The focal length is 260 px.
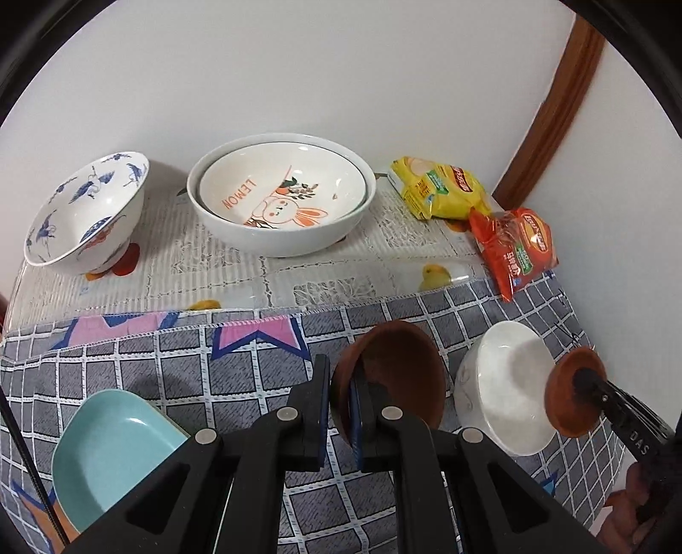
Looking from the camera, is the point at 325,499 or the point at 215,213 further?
the point at 215,213

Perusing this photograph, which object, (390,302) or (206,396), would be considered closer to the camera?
(206,396)

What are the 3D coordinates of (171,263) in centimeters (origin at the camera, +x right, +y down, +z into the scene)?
(-17.4, -3.5, 23.5)

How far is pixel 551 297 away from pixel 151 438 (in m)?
0.533

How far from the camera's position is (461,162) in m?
0.431

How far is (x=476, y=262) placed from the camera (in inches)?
12.38

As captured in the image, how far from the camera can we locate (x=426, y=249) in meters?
0.316

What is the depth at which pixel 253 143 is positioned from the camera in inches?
11.13

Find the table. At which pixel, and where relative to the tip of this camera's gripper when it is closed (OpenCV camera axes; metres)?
(179, 371), offset (-0.126, 0.025, 0.047)

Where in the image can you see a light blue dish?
[111,452]

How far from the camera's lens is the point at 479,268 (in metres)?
0.308

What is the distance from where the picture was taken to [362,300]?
249mm

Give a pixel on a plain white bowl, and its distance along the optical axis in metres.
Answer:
[507,392], 0.208 metres

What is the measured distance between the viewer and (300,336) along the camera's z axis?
0.719 ft

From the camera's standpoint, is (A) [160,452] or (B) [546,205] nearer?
(A) [160,452]

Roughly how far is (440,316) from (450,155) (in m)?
0.344

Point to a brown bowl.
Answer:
(397, 375)

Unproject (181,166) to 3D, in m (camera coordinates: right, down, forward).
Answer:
(-0.211, -0.177, 0.280)

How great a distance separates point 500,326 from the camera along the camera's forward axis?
0.654 ft

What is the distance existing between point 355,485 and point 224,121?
0.409 m

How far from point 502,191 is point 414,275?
458 mm

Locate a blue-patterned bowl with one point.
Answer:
(85, 213)

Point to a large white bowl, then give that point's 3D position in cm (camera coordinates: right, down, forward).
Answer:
(281,200), at (-6.6, -11.4, 29.5)
